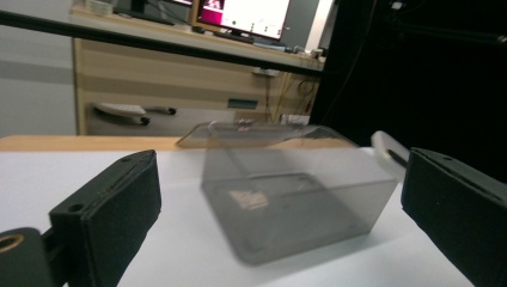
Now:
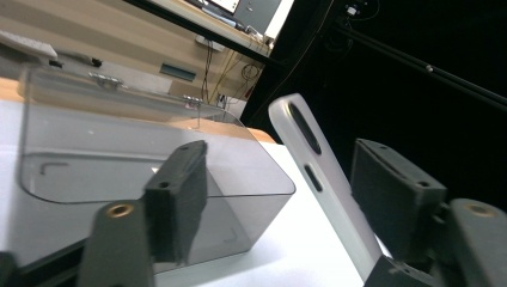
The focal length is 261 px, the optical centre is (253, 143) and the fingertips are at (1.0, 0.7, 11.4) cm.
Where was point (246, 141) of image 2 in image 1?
[344, 148]
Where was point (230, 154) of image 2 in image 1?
[330, 162]
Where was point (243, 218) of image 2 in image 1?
[355, 207]
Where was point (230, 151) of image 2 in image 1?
[329, 159]
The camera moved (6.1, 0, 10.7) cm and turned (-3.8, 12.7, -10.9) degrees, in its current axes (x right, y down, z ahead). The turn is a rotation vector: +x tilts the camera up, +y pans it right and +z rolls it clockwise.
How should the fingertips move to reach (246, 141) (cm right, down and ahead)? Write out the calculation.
Match in image 1: (344, 148)
Lens distortion: small
Corrected for the turn = (344, 148) rotated by (3.8, -12.7, 10.9) degrees = (282, 142)
Parallax in x = 282 - 246 = 36 px
Pixels from centre = 282 - 253 = 29 px
Depth = (focal length * move right - pixels from centre * move ahead) / parallax = (261 * 6.1 - 29 * 10.7) / 36 = (1592.1 - 310.3) / 36 = 1281.8 / 36 = 35.6 cm
Right of the camera = (x - centre x) * depth / focal length = (246 - 253) * 35.6 / 261 = -1.0 cm
Down from the camera = (y - centre y) * depth / focal length = (141 - 143) * 35.6 / 261 = -0.3 cm
Offset = (right, down, depth) - fingertips = (-1.0, -0.3, 35.6) - (1.0, 0.7, 11.4) = (-2.0, -1.0, 24.2) cm
Is that point where the fingertips would close? no
